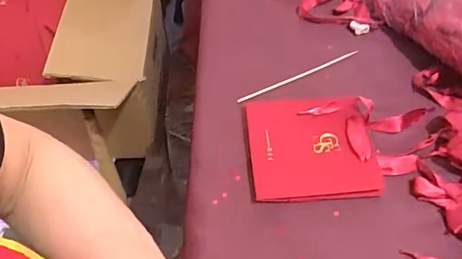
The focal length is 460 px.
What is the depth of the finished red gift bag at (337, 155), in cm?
53.4
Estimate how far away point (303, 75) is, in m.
0.622
